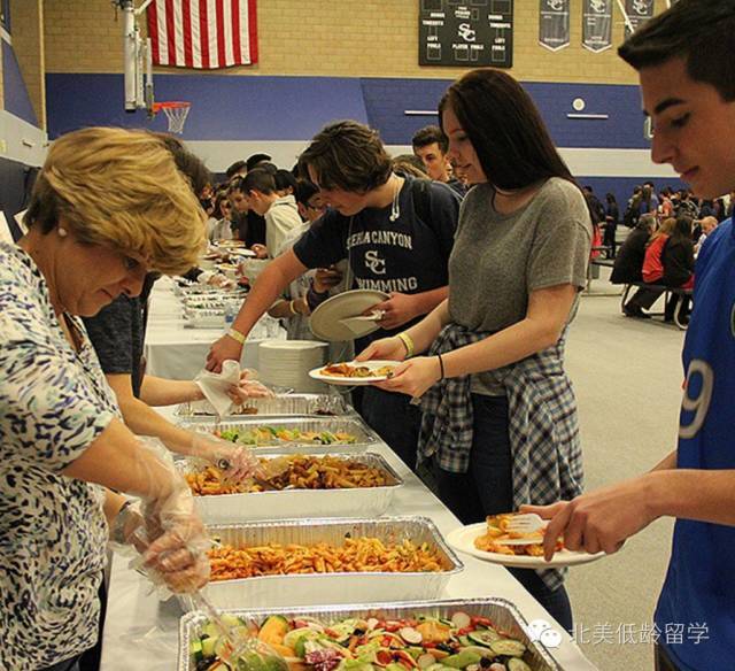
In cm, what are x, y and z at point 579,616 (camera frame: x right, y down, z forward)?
(71, 95, 304)

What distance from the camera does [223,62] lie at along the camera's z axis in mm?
11656

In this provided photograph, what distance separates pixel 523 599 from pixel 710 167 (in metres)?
0.82

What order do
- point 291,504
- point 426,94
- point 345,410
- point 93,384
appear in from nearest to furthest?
point 93,384
point 291,504
point 345,410
point 426,94

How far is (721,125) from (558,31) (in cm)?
1269

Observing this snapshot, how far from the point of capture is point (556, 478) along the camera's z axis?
2.00 m

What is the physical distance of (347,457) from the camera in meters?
2.15

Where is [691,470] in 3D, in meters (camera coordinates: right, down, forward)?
(0.37, 0.15, 1.03)

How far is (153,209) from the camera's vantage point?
110 cm

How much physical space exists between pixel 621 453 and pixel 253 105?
8.24 metres

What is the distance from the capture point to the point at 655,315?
32.7 ft

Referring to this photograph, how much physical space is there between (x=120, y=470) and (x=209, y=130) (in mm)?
11111

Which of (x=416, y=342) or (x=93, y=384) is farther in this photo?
(x=416, y=342)

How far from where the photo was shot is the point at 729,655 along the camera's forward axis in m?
1.08

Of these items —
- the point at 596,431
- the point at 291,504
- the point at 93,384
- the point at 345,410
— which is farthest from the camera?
the point at 596,431

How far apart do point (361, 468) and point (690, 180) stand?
3.97 ft

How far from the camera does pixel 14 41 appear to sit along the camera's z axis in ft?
34.2

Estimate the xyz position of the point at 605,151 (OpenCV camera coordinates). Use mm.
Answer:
(3573, -2764, 13531)

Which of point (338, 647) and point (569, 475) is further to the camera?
point (569, 475)

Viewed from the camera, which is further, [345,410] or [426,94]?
[426,94]

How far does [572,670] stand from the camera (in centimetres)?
126

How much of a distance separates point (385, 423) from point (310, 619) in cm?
129

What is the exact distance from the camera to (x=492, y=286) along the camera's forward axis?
6.63 feet
